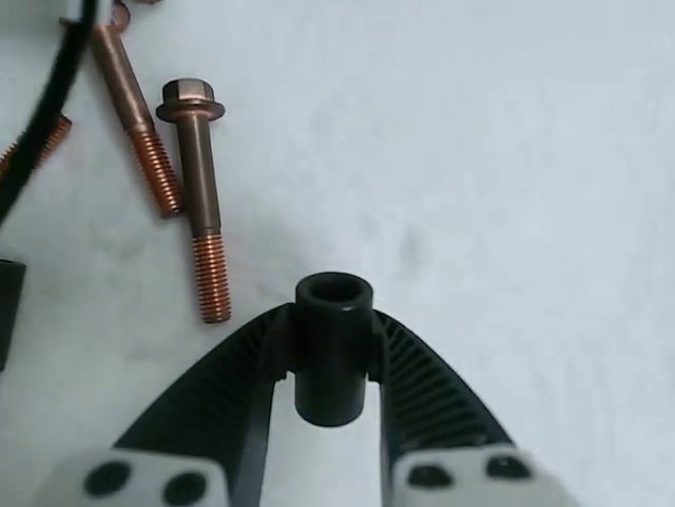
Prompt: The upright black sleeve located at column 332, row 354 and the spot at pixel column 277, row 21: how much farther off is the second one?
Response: ~44 mm

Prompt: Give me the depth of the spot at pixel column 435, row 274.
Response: ~159 mm

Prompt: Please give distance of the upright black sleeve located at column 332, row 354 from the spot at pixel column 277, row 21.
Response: ~116 mm

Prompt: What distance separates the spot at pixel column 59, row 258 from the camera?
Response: ~156 mm

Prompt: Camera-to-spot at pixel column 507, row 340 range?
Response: ~157 mm

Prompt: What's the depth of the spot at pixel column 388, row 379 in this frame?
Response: ~102 mm

